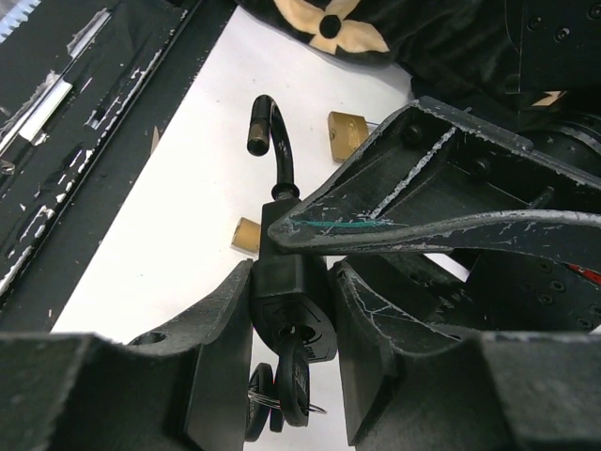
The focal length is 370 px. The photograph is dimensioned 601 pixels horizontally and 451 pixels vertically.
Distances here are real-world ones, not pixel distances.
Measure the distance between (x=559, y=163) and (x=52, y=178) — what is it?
373 millimetres

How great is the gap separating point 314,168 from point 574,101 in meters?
0.30

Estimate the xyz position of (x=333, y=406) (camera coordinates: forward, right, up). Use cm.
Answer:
(37.8, 3.5, -18.6)

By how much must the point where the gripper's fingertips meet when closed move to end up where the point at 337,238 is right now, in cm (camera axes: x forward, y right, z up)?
(-2.3, 1.5, 1.3)

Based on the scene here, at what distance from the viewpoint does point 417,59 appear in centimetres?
52.6

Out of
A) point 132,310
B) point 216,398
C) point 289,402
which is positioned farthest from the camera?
point 132,310

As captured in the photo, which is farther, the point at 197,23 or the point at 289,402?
the point at 197,23

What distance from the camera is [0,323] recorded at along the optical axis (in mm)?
293

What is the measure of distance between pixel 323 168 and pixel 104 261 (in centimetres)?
26.1

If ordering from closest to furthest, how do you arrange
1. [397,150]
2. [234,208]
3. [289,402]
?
[289,402] < [397,150] < [234,208]

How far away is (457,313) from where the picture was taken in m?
0.17

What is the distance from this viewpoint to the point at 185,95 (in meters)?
0.41

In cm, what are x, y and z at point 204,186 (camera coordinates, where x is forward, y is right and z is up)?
(38.6, -10.1, 4.2)

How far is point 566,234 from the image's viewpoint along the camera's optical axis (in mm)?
109

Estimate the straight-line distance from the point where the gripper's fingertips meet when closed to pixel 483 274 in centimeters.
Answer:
8.9

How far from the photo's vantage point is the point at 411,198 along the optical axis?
0.14m

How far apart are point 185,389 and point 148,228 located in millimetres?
323

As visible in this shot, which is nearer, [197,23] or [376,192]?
[376,192]

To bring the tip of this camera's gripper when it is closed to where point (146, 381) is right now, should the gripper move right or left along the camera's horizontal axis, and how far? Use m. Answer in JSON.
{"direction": "left", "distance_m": 0.018}

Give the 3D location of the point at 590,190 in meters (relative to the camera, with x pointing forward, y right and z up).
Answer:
(0.112, 0.089, 0.011)

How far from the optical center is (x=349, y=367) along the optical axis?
10.8 cm

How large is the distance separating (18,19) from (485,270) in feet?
1.49

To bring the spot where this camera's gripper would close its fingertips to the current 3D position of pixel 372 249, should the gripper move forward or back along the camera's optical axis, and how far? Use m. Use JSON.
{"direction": "back", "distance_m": 0.025}

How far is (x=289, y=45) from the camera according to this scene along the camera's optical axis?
485 millimetres

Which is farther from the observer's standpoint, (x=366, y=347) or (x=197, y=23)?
(x=197, y=23)

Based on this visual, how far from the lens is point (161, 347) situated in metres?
0.07

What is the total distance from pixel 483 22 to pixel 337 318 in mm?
491
